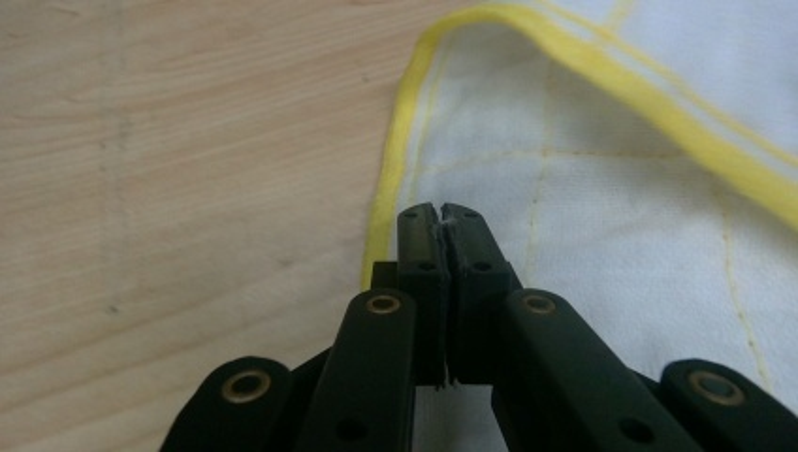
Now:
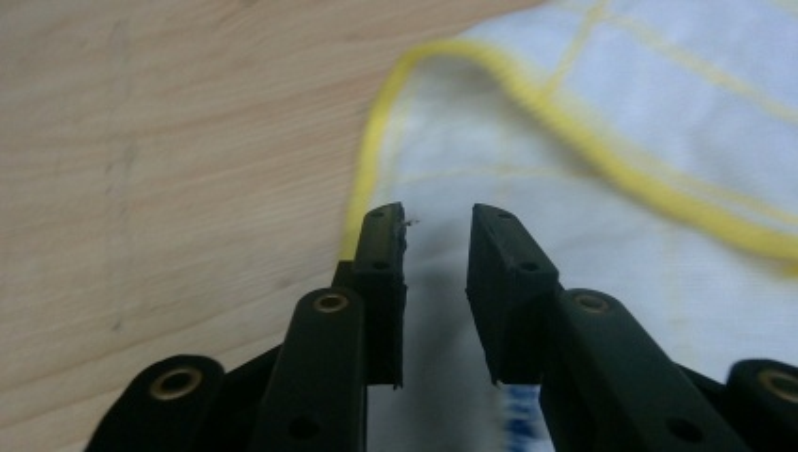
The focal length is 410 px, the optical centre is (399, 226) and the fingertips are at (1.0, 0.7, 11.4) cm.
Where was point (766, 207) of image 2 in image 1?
out of view
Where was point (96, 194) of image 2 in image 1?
[91, 172]
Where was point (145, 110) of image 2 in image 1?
[140, 83]
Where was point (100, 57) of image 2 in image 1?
[93, 28]
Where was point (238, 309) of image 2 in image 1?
[238, 291]
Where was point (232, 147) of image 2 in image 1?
[231, 121]
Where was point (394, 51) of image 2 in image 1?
[400, 16]
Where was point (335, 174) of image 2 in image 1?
[339, 148]
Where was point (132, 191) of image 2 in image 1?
[128, 168]
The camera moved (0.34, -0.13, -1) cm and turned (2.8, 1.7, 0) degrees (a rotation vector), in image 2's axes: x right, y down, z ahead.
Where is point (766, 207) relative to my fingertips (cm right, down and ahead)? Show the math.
In image 1: out of view, so can't triangulate
Estimated depth ≈ 11.9 cm
Right of the camera ≈ 10.8 cm
Down from the camera ≈ -0.6 cm
From the fingertips = (right, down, depth) - fingertips = (10.8, -0.6, 11.9) - (1.0, 0.7, 11.4) = (9.8, -1.3, 0.5) cm
Between the fingers? no
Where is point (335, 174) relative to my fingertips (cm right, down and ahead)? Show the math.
In image 1: (339, 148)
Lens distortion: small
With the camera's turn undone = (339, 148) rotated by (-2.8, -1.7, 0) degrees = (327, 168)
Shift in x = 327 - 335 = -8 px, too small to triangulate
Estimated depth ≈ 14.3 cm
Right of the camera = (x - centre x) · depth / focal length = (335 - 399) · 14.3 / 410 = -2.2 cm
Down from the camera = (y - centre y) · depth / focal length = (174 - 226) · 14.3 / 410 = -1.8 cm
From the fingertips = (right, down, depth) - fingertips = (-2.2, -1.8, 14.3) - (1.0, 0.7, 11.4) = (-3.2, -2.5, 2.9) cm
Between the fingers? no
